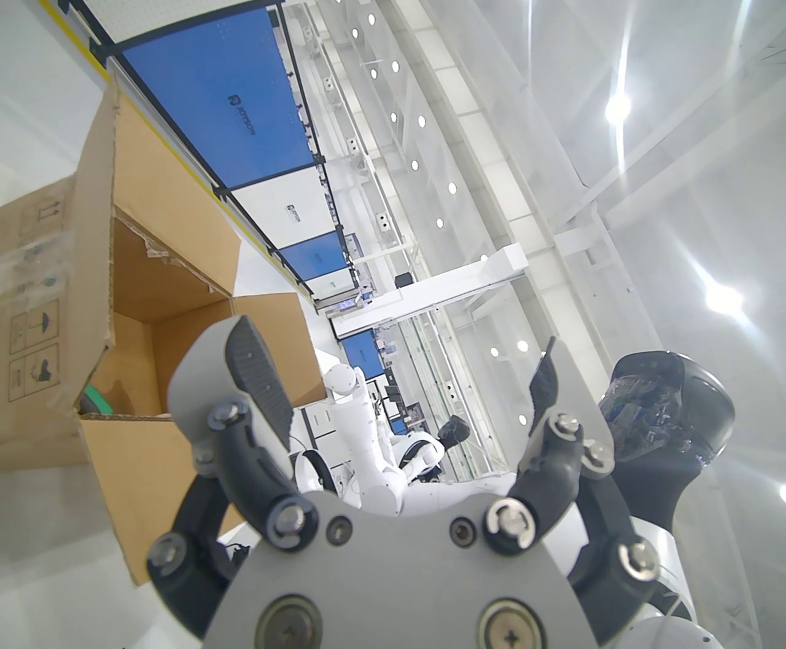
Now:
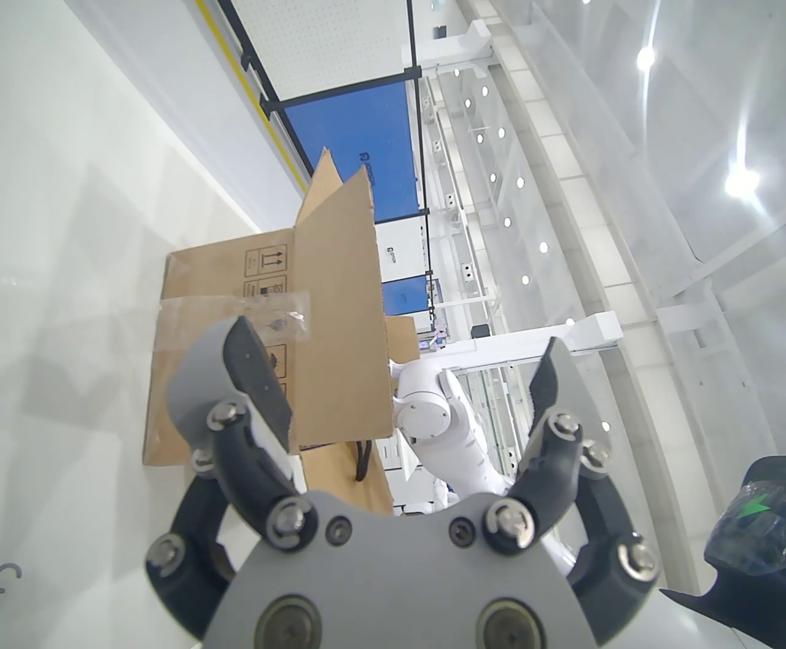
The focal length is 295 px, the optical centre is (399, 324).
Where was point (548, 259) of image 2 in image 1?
[457, 199]
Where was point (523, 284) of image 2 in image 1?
[438, 228]
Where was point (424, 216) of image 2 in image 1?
[320, 165]
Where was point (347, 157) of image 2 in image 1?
[213, 102]
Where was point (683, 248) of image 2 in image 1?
[573, 175]
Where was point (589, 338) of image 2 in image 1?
[501, 271]
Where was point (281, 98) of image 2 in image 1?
[116, 40]
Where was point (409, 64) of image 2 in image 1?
out of view
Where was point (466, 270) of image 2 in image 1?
[382, 220]
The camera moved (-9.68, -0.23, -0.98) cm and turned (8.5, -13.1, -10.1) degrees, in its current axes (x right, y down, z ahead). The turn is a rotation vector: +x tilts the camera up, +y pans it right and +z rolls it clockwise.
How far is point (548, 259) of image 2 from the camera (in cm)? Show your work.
Match in image 1: (457, 199)
Lens distortion: small
Without the rotation = (457, 199) rotated by (-8.5, 13.1, 10.1) degrees = (545, 258)
Parallax in x = 545 - 548 = -3 px, too small to triangulate
Depth ≈ 565.2 cm
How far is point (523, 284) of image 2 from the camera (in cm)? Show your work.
Match in image 1: (438, 228)
Lens distortion: small
Without the rotation = (438, 228) rotated by (-8.5, 13.1, 10.1) degrees = (520, 284)
Parallax in x = 520 - 523 = -3 px, too small to triangulate
Depth ≈ 649.0 cm
